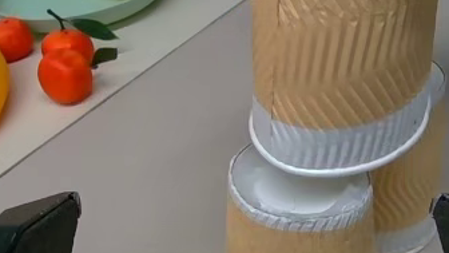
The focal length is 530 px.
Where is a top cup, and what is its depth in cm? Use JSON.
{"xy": [341, 48], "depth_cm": 15.0}
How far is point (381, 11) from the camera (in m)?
0.144
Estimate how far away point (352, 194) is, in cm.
18.3
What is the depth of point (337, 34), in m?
0.147
